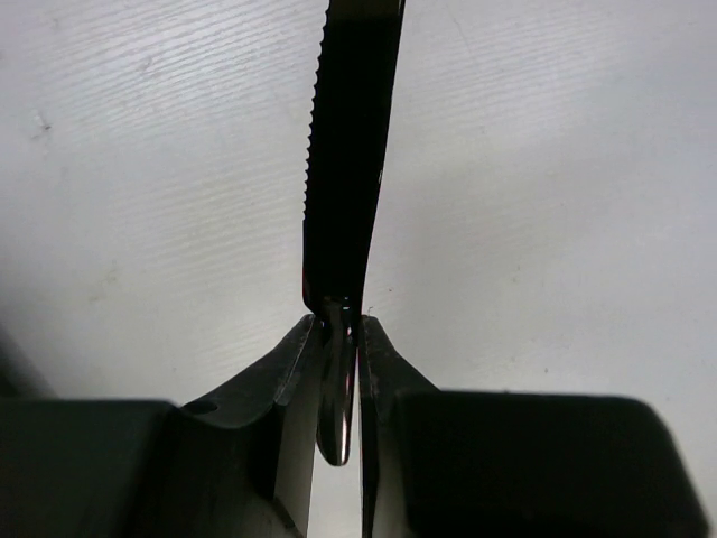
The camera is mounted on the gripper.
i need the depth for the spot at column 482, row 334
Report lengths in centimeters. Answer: Approximately 26.3 centimeters.
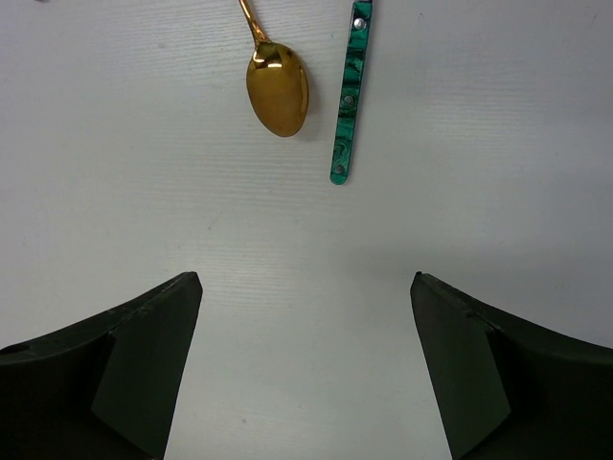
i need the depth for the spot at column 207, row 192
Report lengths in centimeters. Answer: Approximately 30.1 centimeters.
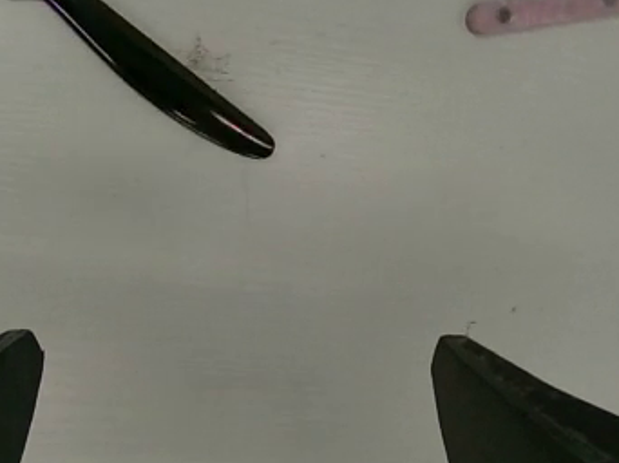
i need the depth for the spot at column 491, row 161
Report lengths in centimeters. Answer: Approximately 29.8 centimeters.
